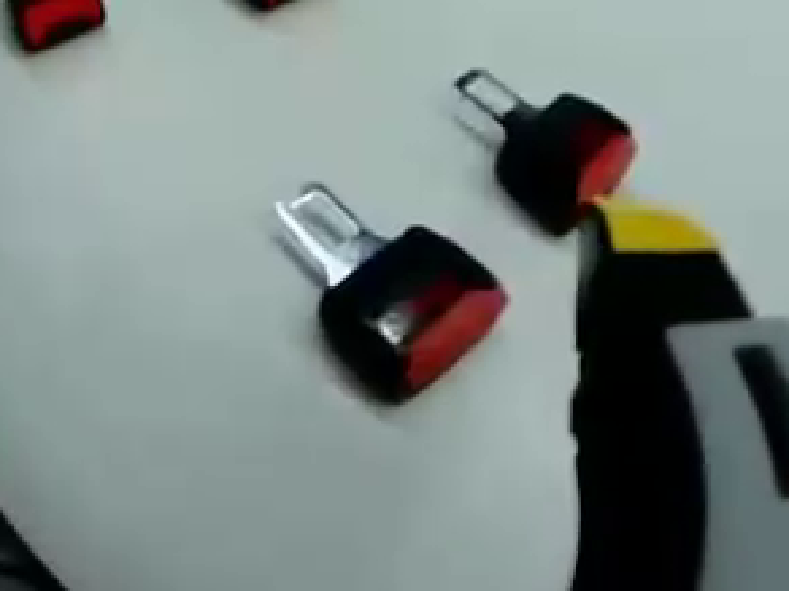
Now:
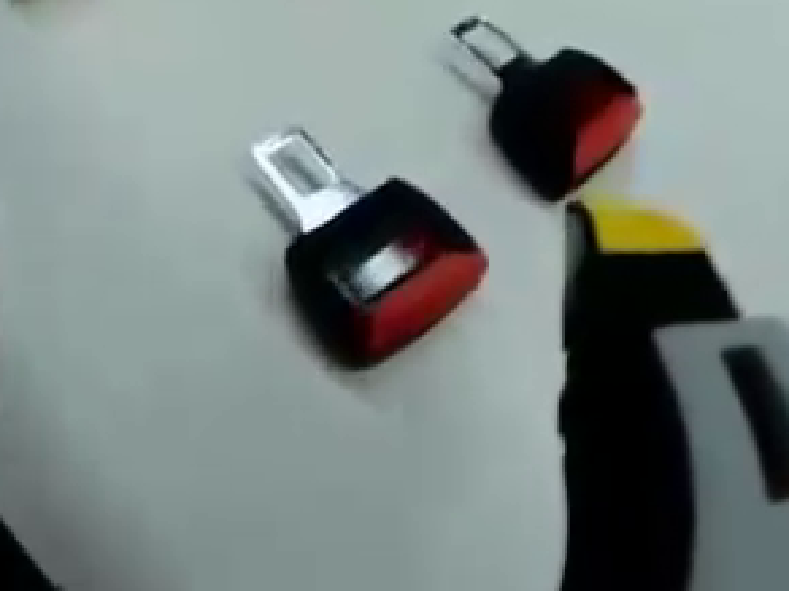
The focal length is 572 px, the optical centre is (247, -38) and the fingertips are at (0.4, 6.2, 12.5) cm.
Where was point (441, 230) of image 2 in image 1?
[465, 271]
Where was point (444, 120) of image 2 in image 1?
[452, 168]
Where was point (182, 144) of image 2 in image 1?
[204, 203]
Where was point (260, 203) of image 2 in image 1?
[288, 260]
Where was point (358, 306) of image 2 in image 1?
[394, 347]
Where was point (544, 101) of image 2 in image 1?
[547, 145]
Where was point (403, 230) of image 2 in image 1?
[430, 274]
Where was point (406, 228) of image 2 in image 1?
[433, 271]
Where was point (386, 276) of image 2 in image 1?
[418, 318]
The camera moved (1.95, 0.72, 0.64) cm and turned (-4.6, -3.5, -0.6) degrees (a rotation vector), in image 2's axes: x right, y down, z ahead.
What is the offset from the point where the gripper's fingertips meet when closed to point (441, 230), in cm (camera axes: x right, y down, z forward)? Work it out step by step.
Same point in image 1: (465, 271)
Lens distortion: too large to triangulate
Depth ≈ 14.7 cm
Right of the camera ≈ 5.7 cm
Down from the camera ≈ 7.8 cm
Offset = (right, down, depth) − fingertips = (5.7, 7.8, 14.7) − (0.4, 6.2, 12.5) = (5.3, 1.6, 2.2) cm
Between the fingers? no
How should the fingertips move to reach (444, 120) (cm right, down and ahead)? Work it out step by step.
Same point in image 1: (452, 168)
Lens distortion: too large to triangulate
Depth ≈ 21.1 cm
Right of the camera ≈ 7.8 cm
Down from the camera ≈ 6.3 cm
Offset = (right, down, depth) − fingertips = (7.8, 6.3, 21.1) − (0.4, 6.2, 12.5) = (7.4, 0.1, 8.6) cm
Between the fingers? no
